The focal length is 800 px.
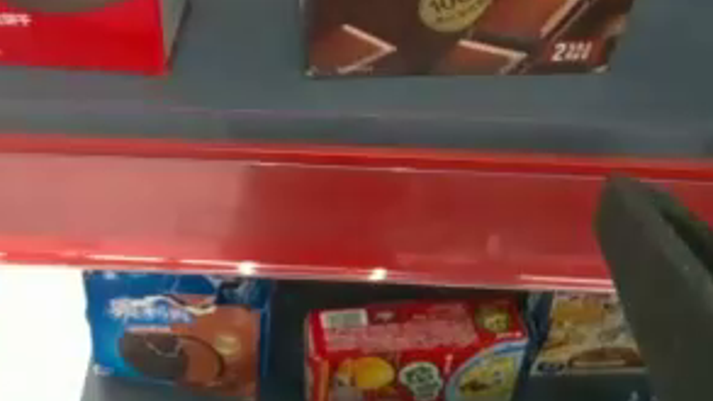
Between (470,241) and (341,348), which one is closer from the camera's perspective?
(470,241)

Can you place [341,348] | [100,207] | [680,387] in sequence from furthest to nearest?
[341,348] → [100,207] → [680,387]

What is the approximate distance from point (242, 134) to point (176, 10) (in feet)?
0.150

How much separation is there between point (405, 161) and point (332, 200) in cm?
2.3

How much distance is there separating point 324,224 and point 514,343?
35.1 centimetres

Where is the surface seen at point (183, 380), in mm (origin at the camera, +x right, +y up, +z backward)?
(-129, -135, -580)

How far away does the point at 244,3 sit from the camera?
25.8 cm

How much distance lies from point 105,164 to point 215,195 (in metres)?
0.032

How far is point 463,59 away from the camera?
0.782 ft

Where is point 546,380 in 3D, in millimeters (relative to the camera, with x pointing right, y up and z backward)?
(140, -137, -626)

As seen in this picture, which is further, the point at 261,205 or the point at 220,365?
the point at 220,365

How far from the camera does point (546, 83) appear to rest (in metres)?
0.245

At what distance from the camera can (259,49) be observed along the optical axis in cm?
24.4

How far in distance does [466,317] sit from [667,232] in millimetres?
443

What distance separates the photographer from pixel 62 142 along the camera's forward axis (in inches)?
8.46

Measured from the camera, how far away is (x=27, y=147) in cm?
21.3

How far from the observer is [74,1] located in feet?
0.698

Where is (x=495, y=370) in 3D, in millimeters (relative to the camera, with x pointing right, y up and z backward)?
(93, -118, -566)

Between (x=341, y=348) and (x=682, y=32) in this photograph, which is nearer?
(x=682, y=32)

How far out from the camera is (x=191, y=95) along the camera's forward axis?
22.6 cm

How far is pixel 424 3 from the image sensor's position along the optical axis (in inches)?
8.70

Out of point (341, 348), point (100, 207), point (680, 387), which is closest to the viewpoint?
point (680, 387)

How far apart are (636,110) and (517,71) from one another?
3.4 centimetres
